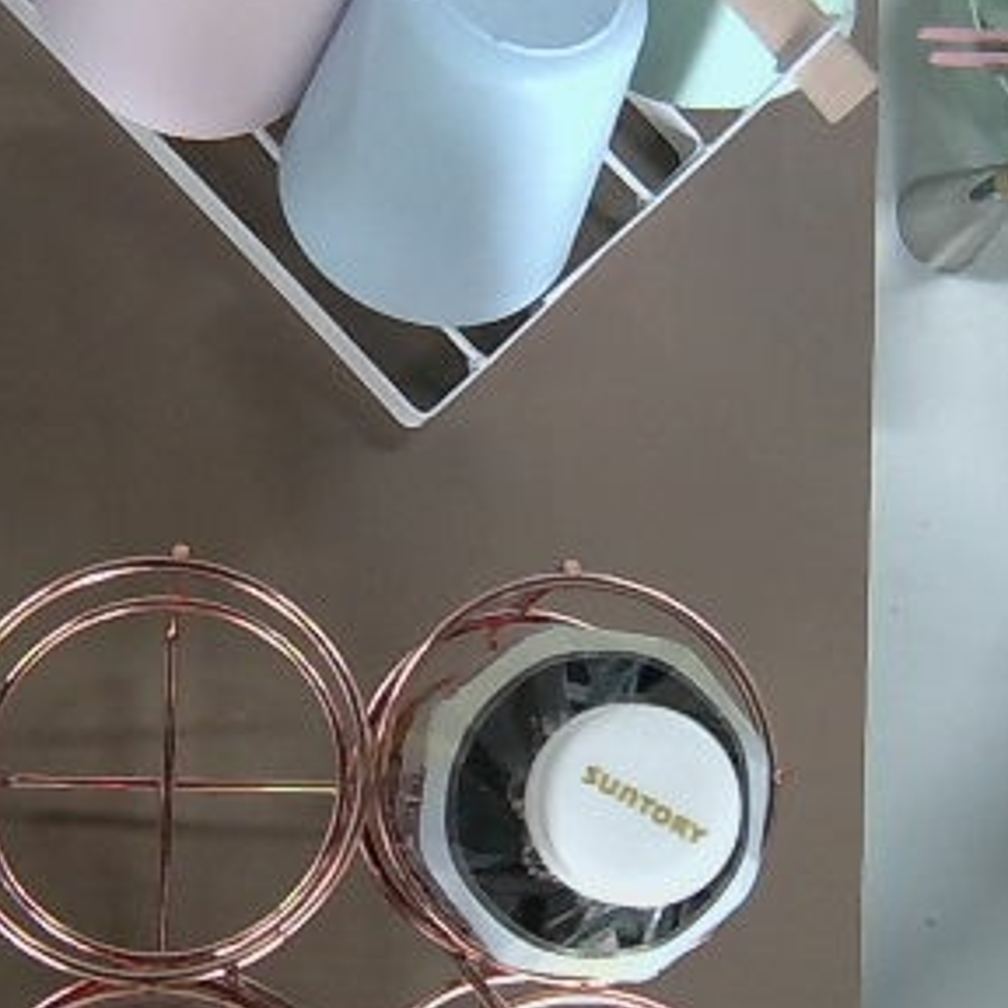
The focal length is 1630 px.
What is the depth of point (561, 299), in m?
0.507
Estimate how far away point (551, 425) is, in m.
0.501
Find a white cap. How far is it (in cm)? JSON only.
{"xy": [635, 789], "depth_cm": 28.9}
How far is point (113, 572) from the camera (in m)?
0.457
